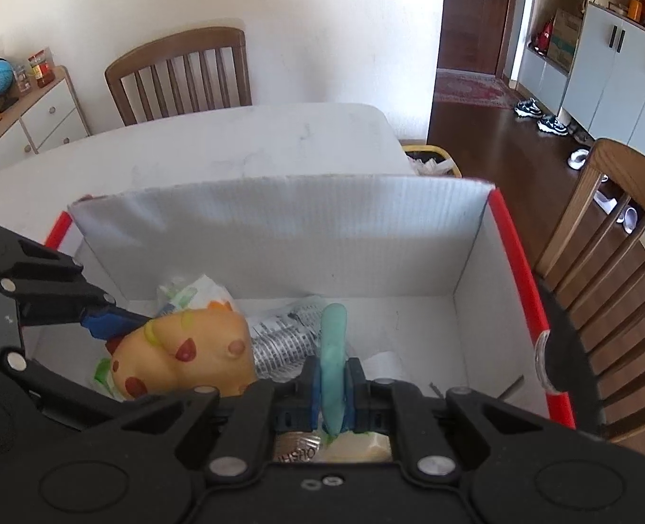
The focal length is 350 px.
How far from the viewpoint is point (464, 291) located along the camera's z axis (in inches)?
9.03

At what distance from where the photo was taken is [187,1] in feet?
2.616

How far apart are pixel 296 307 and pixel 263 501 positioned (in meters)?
0.197

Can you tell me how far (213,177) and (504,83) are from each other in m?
2.868

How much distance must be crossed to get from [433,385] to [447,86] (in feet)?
8.389

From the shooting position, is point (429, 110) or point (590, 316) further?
point (429, 110)

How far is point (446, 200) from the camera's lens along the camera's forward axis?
0.622 ft

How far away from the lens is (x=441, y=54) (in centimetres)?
232.3

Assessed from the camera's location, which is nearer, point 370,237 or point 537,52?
point 370,237

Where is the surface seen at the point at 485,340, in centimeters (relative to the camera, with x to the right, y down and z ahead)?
(9.5, 4.5, 18.8)

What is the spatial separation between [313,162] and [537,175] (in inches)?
67.04

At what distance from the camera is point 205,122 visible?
46.7 centimetres

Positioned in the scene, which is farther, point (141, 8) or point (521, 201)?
point (521, 201)

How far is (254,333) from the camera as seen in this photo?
0.695 feet

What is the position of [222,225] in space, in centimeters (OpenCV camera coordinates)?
(-6.2, -2.3, 21.1)

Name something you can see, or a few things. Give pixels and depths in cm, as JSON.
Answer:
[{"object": "thin mint-green handle", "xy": [333, 365], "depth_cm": 12.0}, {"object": "yellow bin", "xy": [428, 153], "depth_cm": 124.4}, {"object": "toy", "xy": [184, 356], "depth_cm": 14.0}]

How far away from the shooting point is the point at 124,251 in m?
0.225

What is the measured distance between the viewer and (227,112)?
0.479 m
